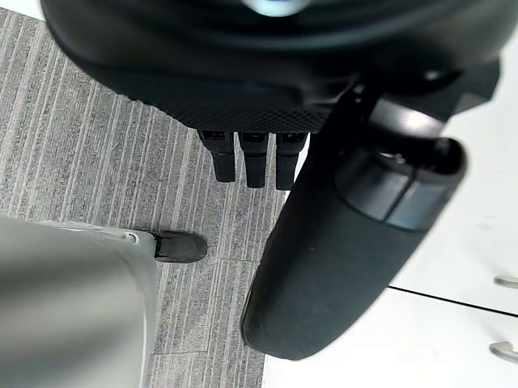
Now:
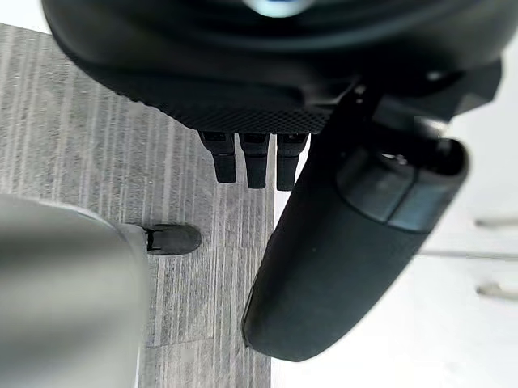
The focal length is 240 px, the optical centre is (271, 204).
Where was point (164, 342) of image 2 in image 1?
[158, 351]
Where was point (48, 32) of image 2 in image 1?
hidden
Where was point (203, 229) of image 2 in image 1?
[210, 239]
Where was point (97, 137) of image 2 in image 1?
[117, 138]
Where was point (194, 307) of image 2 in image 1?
[192, 318]
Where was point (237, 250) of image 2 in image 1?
[241, 264]
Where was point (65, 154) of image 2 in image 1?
[83, 153]
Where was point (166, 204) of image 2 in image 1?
[176, 211]
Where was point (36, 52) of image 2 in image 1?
hidden
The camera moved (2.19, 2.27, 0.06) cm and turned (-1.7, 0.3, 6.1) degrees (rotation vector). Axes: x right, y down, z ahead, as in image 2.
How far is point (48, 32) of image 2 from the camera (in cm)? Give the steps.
Match in image 1: hidden, so can't triangulate
Depth by eye: about 50.1 cm
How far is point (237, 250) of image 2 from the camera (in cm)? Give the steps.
Match in image 1: (241, 264)
Lens distortion: small
Corrected for the turn = (241, 264) rotated by (1.7, -0.3, -6.1) degrees = (246, 259)
Parallax in x = 246 - 237 = 9 px, too small to triangulate
Depth by eye: about 59.8 cm
